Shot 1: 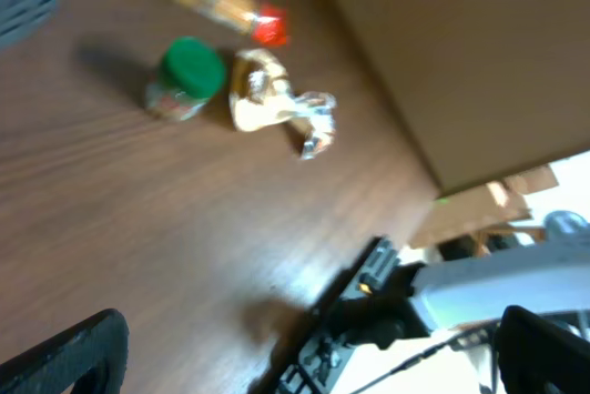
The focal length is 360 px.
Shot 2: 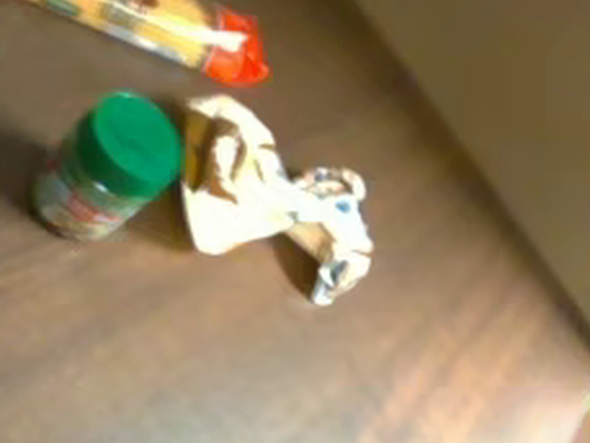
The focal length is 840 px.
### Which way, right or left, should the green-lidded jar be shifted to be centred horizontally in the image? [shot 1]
right

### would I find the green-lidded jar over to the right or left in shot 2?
left

